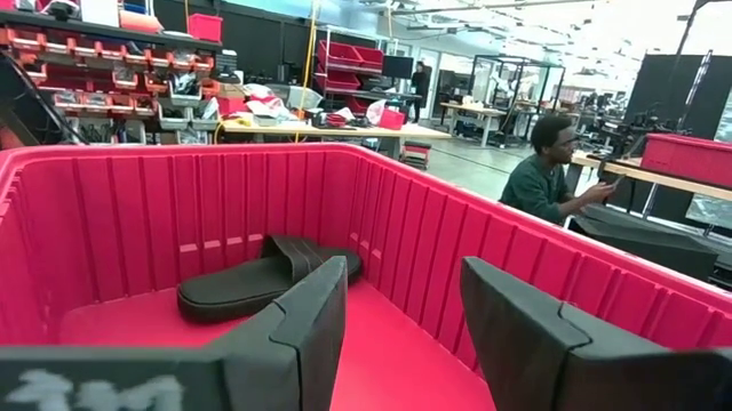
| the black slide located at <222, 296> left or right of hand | Left. |
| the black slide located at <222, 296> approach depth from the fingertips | 0.301 metres. |
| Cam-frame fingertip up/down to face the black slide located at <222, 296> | Down. |
